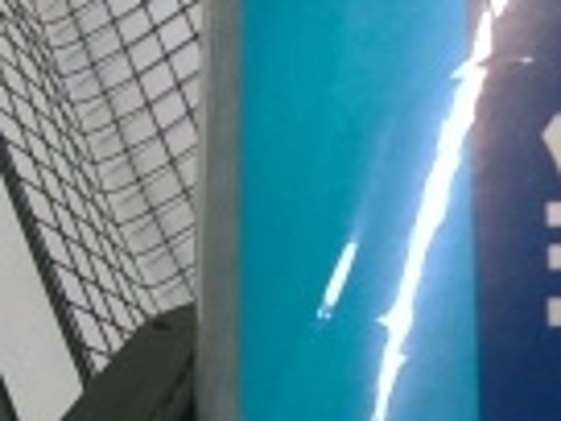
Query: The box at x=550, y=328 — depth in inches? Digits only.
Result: 2.2
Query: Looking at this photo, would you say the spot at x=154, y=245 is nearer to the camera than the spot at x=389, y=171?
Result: no
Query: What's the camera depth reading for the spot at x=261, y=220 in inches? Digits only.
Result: 2.6
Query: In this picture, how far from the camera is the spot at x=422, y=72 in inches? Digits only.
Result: 2.4
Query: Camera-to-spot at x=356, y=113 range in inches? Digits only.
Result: 2.5
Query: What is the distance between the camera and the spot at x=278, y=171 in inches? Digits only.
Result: 2.5
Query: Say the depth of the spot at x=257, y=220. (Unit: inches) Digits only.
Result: 2.6
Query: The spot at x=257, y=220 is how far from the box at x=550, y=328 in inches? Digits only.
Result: 0.9
